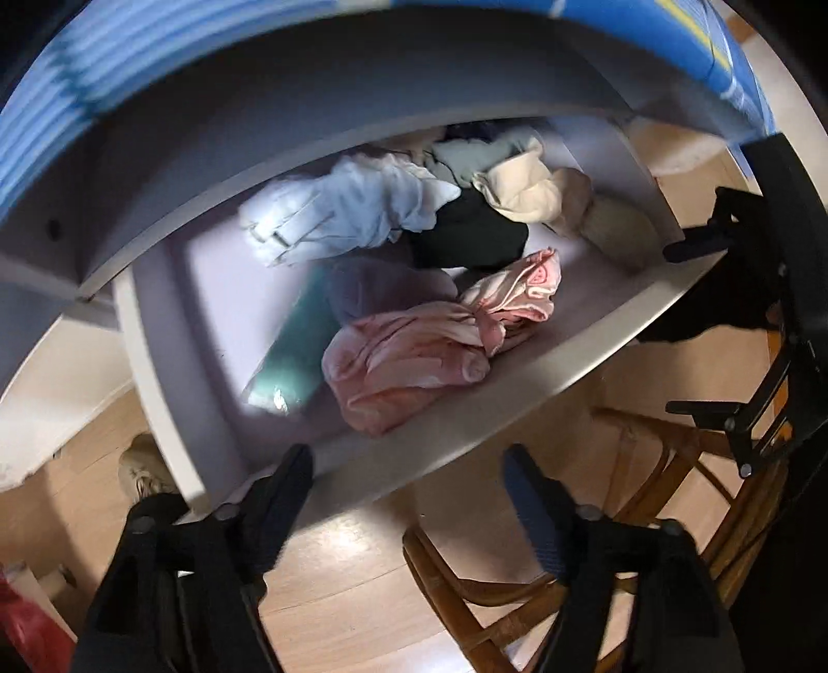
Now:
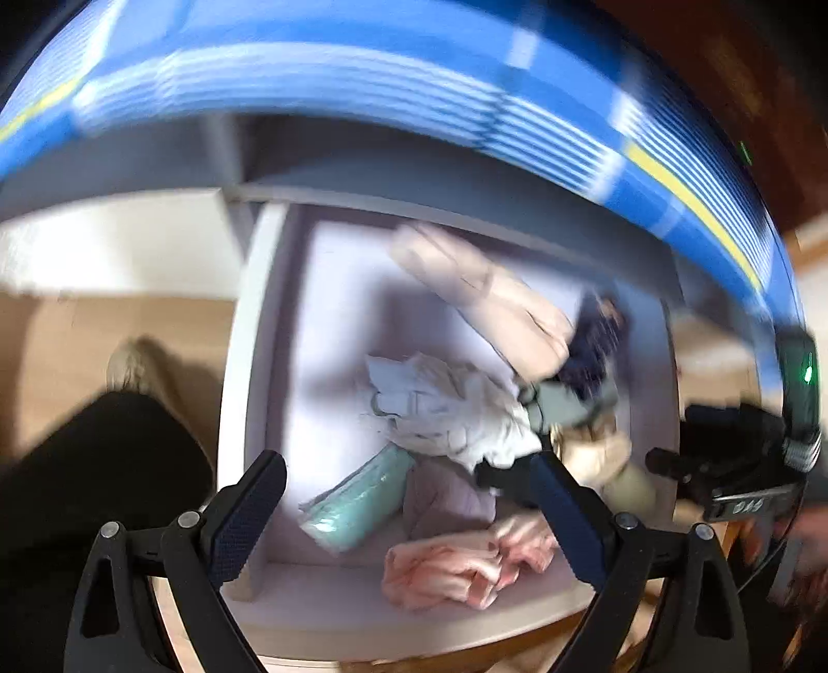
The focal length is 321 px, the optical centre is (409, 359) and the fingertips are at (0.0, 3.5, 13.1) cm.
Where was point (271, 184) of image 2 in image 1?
[104, 261]
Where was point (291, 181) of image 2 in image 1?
[121, 241]
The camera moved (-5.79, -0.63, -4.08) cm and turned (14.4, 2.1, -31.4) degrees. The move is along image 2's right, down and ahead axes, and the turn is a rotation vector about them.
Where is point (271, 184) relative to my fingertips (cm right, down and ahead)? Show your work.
Same point in image 1: (104, 261)
Lens distortion: too large to triangulate
Depth ~ 18.0 cm
Right of the camera ~ -9.3 cm
Down from the camera ~ -11.9 cm
From the fingertips = (right, down, depth) - fingertips = (-9.3, -11.9, 18.0) - (0.0, 3.5, 13.1) = (-9.3, -15.4, 4.9) cm
Between the fingers? no
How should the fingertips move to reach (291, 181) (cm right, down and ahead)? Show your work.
Same point in image 1: (121, 241)
Lens distortion: too large to triangulate
Depth ~ 18.4 cm
Right of the camera ~ -8.0 cm
Down from the camera ~ -12.2 cm
From the fingertips = (right, down, depth) - fingertips = (-8.0, -12.2, 18.4) - (0.0, 3.5, 13.1) = (-8.0, -15.7, 5.3) cm
Between the fingers? no
